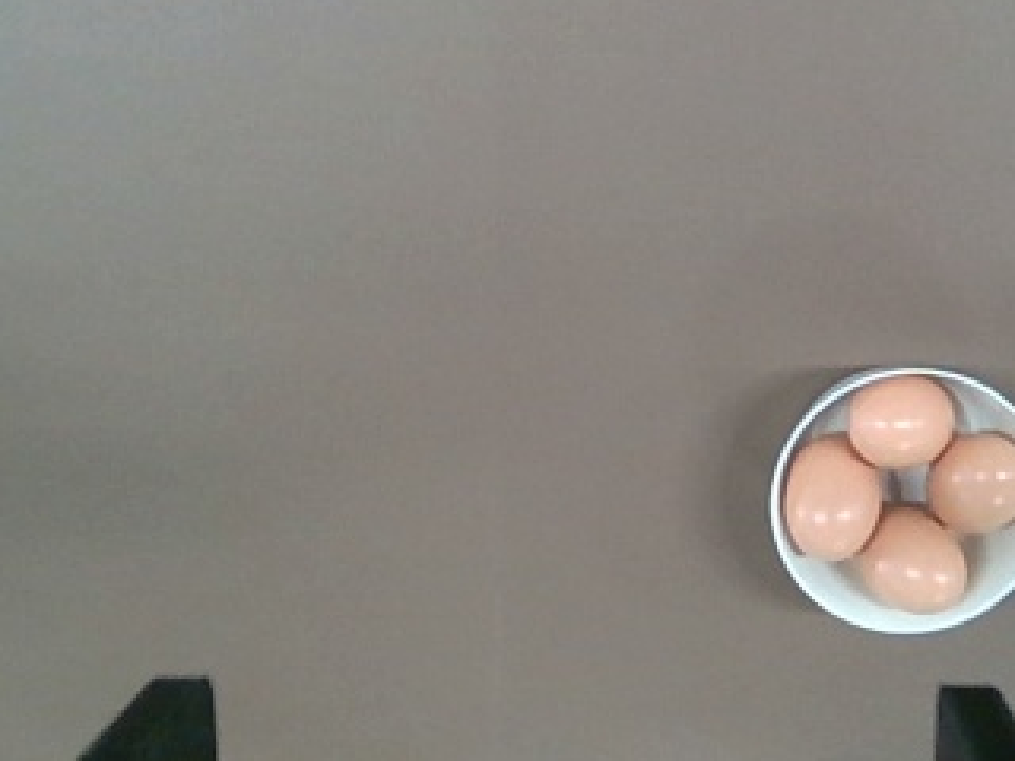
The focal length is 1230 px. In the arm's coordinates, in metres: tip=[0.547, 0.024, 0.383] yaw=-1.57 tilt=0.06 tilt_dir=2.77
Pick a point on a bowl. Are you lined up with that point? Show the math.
Bowl: at (1000, 559)
Spot straight below the gripper: (652, 253)
Offset right in the image ~ 0.150 m
Offset up in the image ~ -0.130 m
Image right, in the arm's axes = (cos(yaw), sin(yaw)) = (cos(-1.57), sin(-1.57)) = (0.001, -1.000)
Image up, in the arm's axes = (-sin(yaw), cos(yaw)) = (1.000, 0.001)
Move = offset right * image right + offset up * image up = 0.150 * (0.001, -1.000) + (-0.130) * (1.000, 0.001) = (-0.130, -0.150) m
Goal = tip + move = (0.547, 0.024) + (-0.130, -0.150) = (0.417, -0.126) m
Distance to move = sqrt((-0.130)**2 + (-0.150)**2) = 0.198 m
Lined up (within 0.02 m)? 0.198 >= 0.02, so no
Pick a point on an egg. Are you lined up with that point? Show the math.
Egg: at (832, 496)
Spot straight below the gripper: (652, 253)
Offset right in the image ~ 0.076 m
Offset up in the image ~ -0.098 m
Image right, in the arm's axes = (cos(yaw), sin(yaw)) = (cos(-1.57), sin(-1.57)) = (0.001, -1.000)
Image up, in the arm's axes = (-sin(yaw), cos(yaw)) = (1.000, 0.001)
Move = offset right * image right + offset up * image up = 0.076 * (0.001, -1.000) + (-0.098) * (1.000, 0.001) = (-0.098, -0.076) m
Goal = tip + move = (0.547, 0.024) + (-0.098, -0.076) = (0.449, -0.052) m
Distance to move = sqrt((-0.098)**2 + (-0.076)**2) = 0.124 m
Lined up (within 0.02 m)? 0.124 >= 0.02, so no
